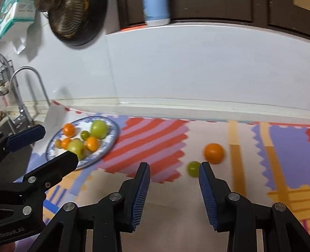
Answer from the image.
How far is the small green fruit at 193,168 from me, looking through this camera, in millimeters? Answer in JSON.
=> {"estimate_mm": 269}
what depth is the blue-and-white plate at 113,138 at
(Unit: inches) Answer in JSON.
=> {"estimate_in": 15.2}
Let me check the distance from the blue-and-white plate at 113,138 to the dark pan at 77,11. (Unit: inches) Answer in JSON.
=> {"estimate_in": 13.2}
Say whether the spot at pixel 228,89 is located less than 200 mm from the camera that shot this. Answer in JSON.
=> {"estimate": false}
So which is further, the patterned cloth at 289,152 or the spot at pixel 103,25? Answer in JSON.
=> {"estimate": "spot at pixel 103,25"}
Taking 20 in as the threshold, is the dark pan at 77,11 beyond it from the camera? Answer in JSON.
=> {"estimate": false}
